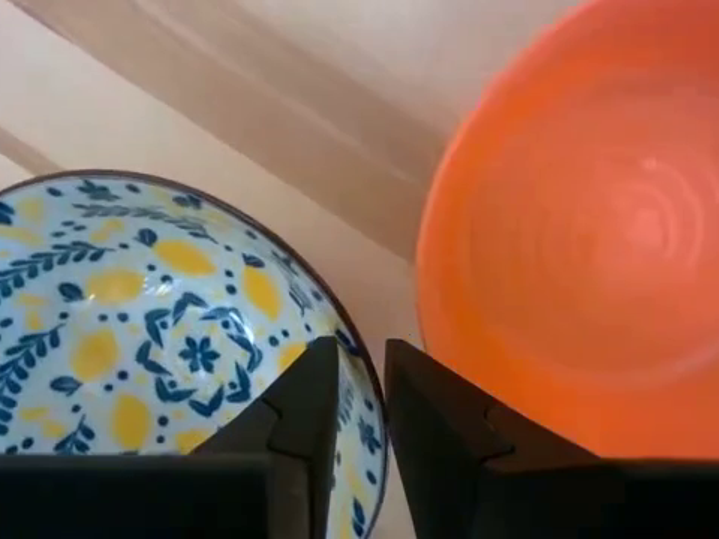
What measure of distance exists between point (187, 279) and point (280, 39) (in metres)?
0.075

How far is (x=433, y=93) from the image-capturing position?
14.0 centimetres

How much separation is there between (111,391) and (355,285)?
8.4cm

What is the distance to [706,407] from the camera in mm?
141

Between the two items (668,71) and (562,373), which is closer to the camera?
(668,71)

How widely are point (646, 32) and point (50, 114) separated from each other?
17.3 cm

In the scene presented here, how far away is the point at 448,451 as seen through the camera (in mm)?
70

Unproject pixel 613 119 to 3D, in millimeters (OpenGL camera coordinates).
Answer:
(68, 41, -138)

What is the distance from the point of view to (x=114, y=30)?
0.142m

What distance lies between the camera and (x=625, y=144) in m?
0.139

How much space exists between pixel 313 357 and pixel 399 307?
0.068 m

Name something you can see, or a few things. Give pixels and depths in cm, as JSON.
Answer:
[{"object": "floral bowl", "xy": [135, 337], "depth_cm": 14.8}, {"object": "orange bowl", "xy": [598, 241], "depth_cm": 14.6}]

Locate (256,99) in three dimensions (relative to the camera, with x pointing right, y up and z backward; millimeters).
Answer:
(-31, 51, -144)

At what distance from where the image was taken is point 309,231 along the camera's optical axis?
0.153m

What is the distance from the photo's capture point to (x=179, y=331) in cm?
14.8

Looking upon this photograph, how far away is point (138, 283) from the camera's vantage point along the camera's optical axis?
14.3 cm
